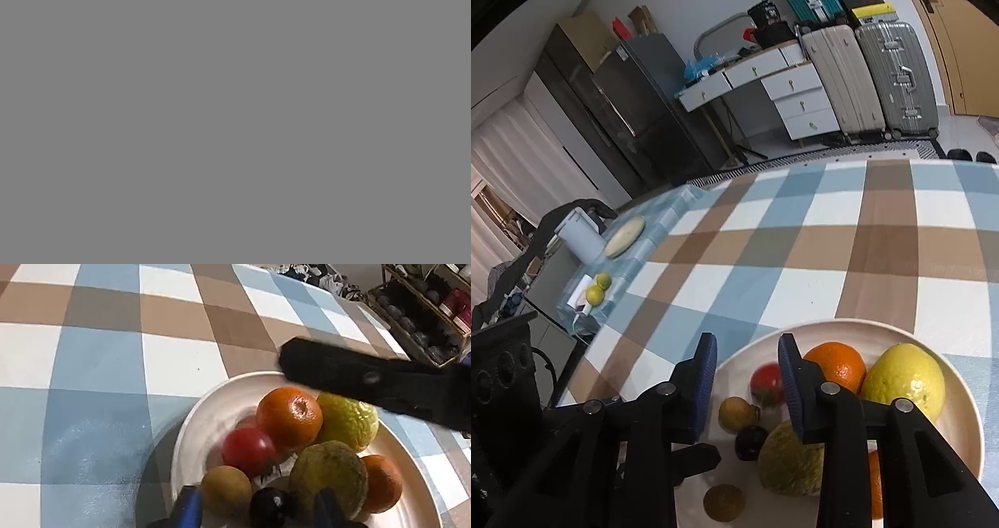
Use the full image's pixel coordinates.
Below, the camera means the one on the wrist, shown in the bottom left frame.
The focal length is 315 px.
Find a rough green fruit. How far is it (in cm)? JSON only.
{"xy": [331, 476], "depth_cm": 15.6}
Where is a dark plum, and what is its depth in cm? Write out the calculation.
Location: (270, 511)
Opposite edges: (252, 496), (285, 523)
Span in pixels = sqrt((285 - 252)^2 + (523 - 496)^2) = 43 px
Actual span ≈ 2.2 cm
Depth = focal length * actual span / span in pixels = 315 * 2.2 / 43 = 16.1 cm
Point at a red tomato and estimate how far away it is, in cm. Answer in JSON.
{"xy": [248, 451], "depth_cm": 16.9}
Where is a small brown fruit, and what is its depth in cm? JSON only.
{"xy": [225, 490], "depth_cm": 15.1}
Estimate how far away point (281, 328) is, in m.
0.341
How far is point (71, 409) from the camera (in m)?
0.163
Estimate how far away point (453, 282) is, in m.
1.294
